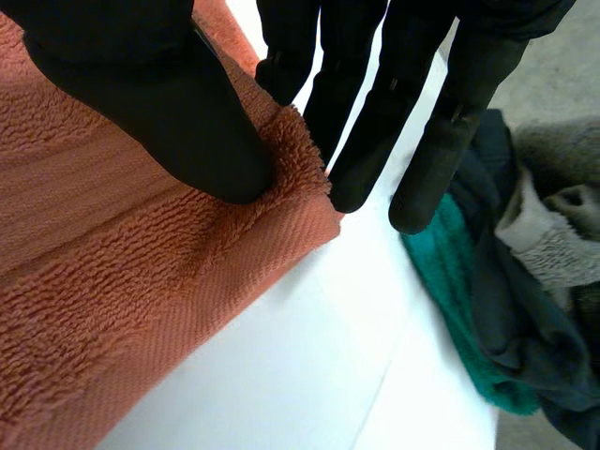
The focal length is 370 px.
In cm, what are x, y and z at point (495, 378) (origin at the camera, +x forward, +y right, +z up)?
(27.1, 14.7, -11.6)

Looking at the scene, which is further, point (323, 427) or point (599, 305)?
point (599, 305)

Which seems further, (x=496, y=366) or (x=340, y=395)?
(x=496, y=366)

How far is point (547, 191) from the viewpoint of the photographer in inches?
9.93

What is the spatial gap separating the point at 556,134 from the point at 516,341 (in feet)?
0.44

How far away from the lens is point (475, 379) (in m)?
0.28

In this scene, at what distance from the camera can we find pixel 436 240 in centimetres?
25.9

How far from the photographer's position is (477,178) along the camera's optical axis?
0.793 feet

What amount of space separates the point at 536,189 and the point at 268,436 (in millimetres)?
243

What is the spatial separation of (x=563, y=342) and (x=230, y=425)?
0.20m

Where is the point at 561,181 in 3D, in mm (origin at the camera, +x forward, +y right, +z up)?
(234, 169, 26)

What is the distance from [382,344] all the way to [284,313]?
80 millimetres

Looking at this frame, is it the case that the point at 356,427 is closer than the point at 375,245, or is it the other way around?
the point at 356,427

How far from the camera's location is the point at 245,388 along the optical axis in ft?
0.49

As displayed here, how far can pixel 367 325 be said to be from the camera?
0.22 metres

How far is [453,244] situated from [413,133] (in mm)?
159

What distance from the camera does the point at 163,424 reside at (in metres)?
0.12

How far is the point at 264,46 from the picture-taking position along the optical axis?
0.24 m

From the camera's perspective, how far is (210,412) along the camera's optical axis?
0.14m

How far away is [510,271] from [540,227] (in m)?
0.04

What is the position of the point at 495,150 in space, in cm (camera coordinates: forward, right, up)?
(25.4, 13.8, 4.9)
